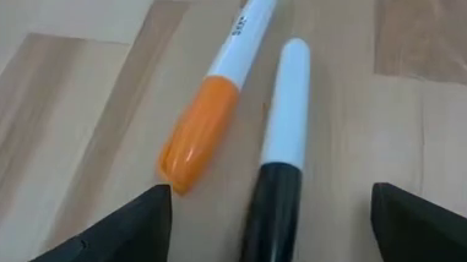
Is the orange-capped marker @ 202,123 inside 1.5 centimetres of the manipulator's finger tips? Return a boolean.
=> False
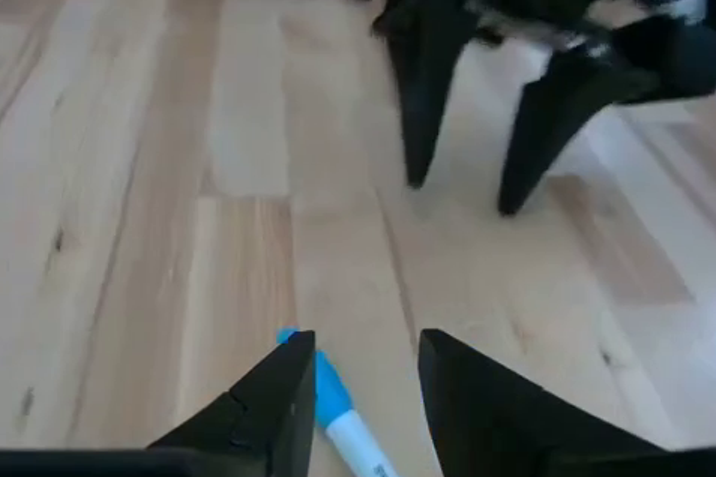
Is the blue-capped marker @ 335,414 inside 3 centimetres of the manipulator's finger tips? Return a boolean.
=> False
